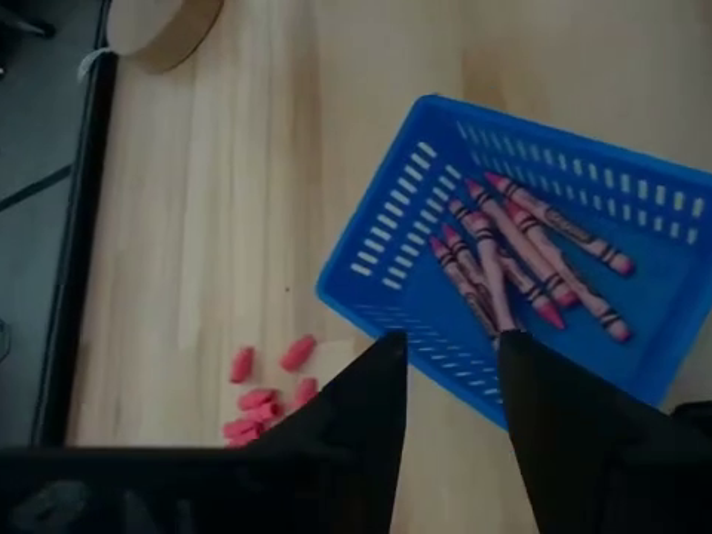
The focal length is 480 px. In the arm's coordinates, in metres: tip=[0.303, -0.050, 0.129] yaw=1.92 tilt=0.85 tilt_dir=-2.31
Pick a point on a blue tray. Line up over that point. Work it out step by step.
Blue tray: pixel (534, 254)
Spot straight below the gripper: (575, 407)
Offset right in the picture ≈ -0.008 m
Offset up in the picture ≈ 0.071 m
Picture right, in the arm's axes = (cos(yaw), sin(yaw)) = (cos(1.92), sin(1.92)) = (-0.342, 0.940)
Picture up, in the arm's axes = (-sin(yaw), cos(yaw)) = (-0.940, -0.342)
Move = offset right × picture right + offset up × picture up = -0.008 × (-0.342, 0.940) + 0.071 × (-0.940, -0.342) = (-0.064, -0.032) m
Goal = tip + move = (0.303, -0.050) + (-0.064, -0.032) = (0.239, -0.082) m
Distance to move = √((-0.064)² + (-0.032)²) = 0.072 m
Lined up before moving (within 0.02 m)? 0.072 ≥ 0.02, so no
